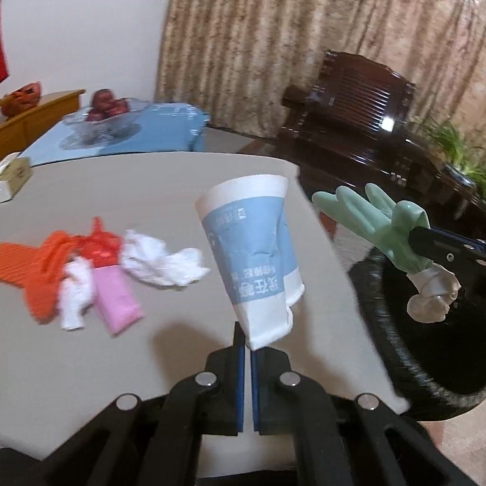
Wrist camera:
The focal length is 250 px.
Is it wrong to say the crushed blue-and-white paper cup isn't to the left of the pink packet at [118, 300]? no
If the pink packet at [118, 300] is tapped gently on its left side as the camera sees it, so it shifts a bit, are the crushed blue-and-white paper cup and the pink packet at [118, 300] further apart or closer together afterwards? closer together
